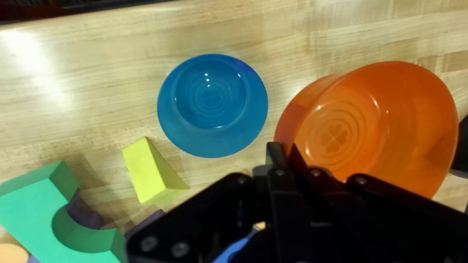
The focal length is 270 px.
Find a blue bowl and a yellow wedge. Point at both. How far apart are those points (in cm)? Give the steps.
Blue bowl: at (211, 106), depth ≈ 33.1 cm
Yellow wedge: at (146, 171), depth ≈ 32.8 cm
Gap in the image plane ≈ 11.4 cm
Depth gap = 33.1 − 32.8 = 0.3 cm
Total distance = √(gap in the image plane² + depth gap²) = √(11.4² + 0.3²) = 11.4 cm
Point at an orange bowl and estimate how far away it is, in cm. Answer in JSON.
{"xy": [387, 121], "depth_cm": 20.2}
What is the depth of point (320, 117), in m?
0.197
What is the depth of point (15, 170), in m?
0.336
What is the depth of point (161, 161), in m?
0.347
